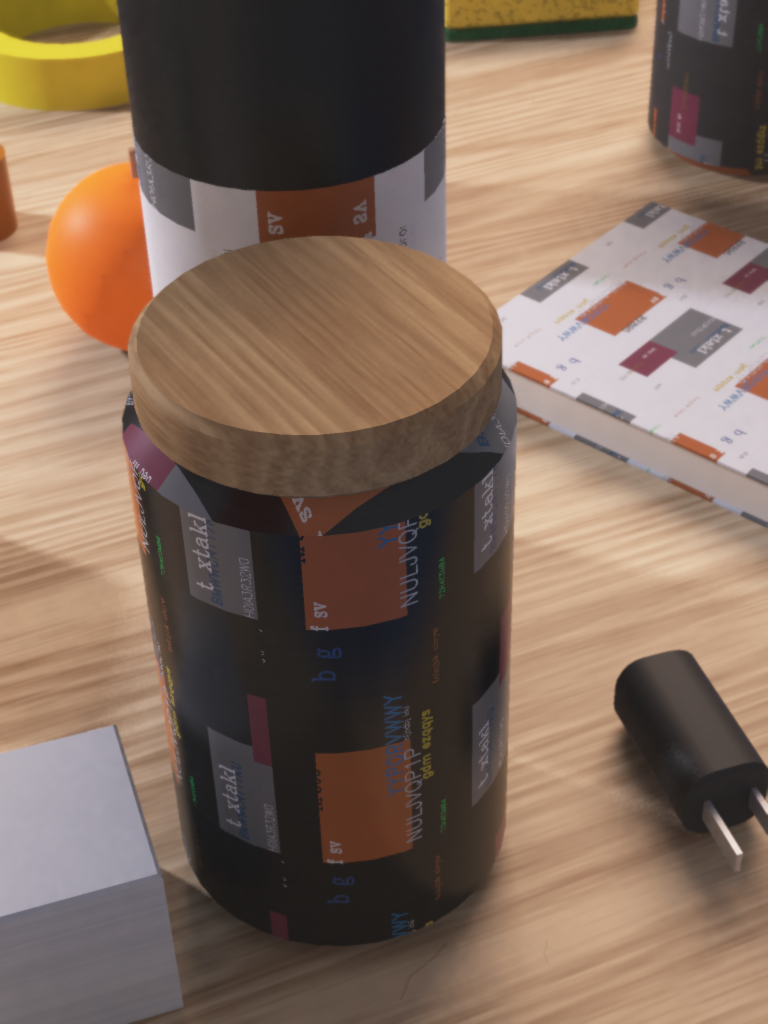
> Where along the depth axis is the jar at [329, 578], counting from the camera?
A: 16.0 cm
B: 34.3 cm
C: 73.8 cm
B
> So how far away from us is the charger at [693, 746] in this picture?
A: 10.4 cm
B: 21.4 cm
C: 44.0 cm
C
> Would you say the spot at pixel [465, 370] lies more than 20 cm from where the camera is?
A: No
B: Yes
B
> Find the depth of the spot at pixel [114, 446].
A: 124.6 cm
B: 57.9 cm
B
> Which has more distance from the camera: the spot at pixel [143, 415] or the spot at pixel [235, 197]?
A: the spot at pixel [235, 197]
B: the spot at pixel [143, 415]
A
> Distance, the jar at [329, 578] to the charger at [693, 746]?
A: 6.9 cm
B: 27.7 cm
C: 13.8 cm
C
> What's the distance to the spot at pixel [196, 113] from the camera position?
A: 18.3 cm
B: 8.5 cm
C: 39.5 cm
C
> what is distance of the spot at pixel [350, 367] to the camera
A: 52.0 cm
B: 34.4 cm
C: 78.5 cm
B
